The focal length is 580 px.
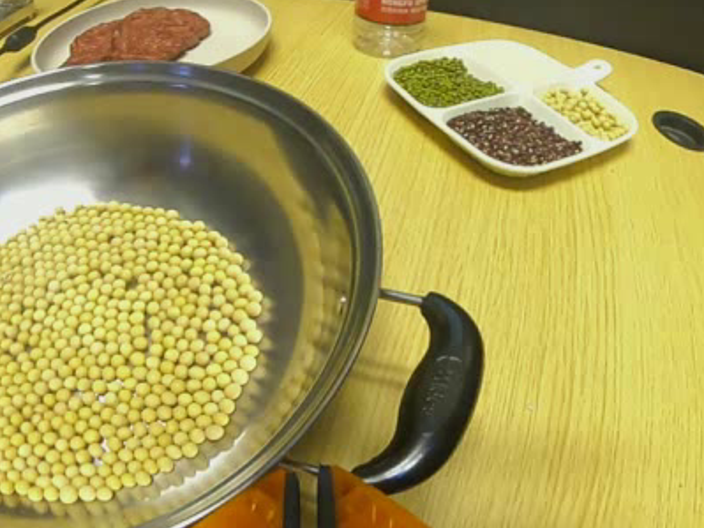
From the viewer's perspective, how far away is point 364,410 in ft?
0.77

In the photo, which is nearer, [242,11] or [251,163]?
[251,163]

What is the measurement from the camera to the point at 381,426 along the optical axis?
229 mm

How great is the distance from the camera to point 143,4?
478mm

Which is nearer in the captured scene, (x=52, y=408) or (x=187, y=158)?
(x=52, y=408)

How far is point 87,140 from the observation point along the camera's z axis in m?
0.27

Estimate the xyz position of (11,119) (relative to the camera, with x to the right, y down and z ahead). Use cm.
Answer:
(-18.2, -8.8, 25.6)

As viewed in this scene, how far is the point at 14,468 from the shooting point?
180 millimetres

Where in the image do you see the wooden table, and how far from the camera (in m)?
(664, 392), 0.240 m

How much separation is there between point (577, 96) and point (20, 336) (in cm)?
41.1

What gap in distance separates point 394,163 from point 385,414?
189mm

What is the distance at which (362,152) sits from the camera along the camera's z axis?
363 mm

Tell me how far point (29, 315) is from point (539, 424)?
238mm

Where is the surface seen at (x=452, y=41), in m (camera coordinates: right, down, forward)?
(0.096, -0.229, 0.478)

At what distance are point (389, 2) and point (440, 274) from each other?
273 mm

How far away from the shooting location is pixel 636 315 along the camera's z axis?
272 mm

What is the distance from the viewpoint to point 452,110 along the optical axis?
1.189 feet

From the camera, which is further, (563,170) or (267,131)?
(563,170)
